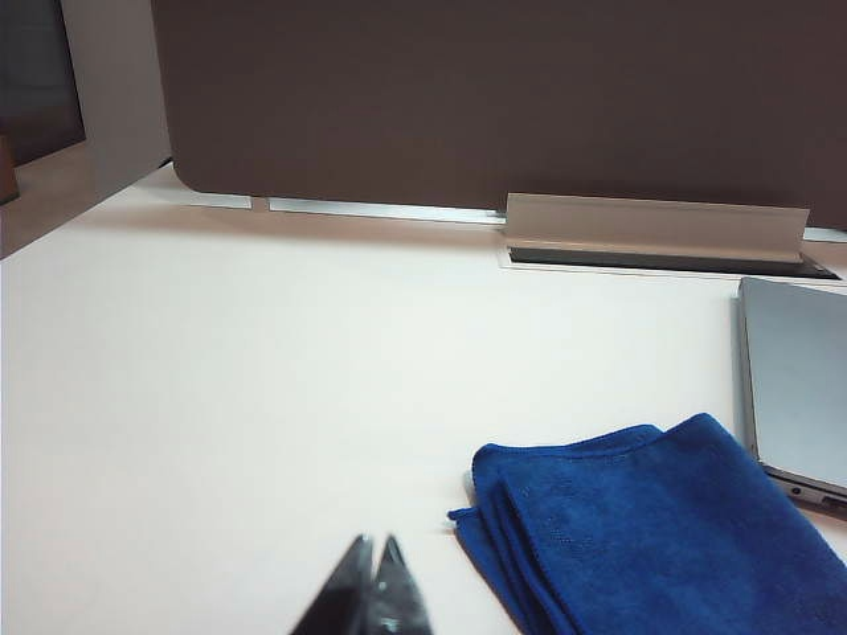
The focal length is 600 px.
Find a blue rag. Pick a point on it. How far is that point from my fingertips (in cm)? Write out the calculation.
Where the fingertips would meet: at (376, 559), depth ~ 9.5 cm
Blue rag: at (662, 531), depth ~ 30.6 cm
Forward = object depth - fingertip depth = 30.6 - 9.5 = 21.1 cm
Right of the fingertips ~ 12.4 cm
Down from the fingertips ~ 6.9 cm
Distance = sqrt(forward**2 + right**2 + down**2) = sqrt(21.1**2 + 12.4**2 + 6.9**2) = 25.4 cm
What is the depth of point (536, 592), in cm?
26.6
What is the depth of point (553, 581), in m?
0.269
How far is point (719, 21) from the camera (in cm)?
65.6
